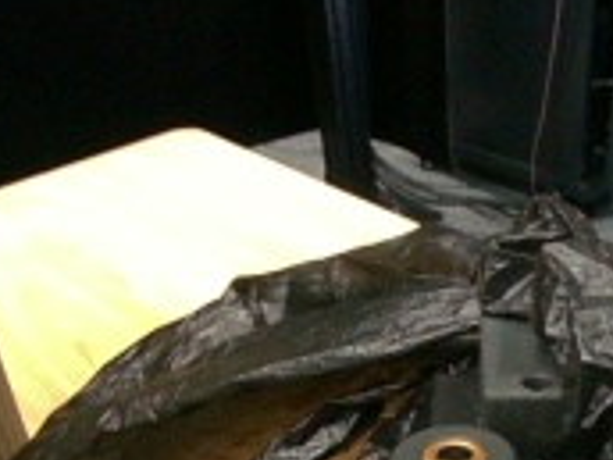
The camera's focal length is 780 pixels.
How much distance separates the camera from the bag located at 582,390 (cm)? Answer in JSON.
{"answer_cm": 7.9}

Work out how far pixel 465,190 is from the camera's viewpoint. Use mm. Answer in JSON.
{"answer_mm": 1866}

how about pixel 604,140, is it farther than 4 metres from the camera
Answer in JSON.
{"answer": false}

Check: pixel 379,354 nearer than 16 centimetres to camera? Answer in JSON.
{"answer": true}

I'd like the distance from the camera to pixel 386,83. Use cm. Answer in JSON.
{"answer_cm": 174.7}

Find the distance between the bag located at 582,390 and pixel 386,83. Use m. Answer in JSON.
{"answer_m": 1.709}

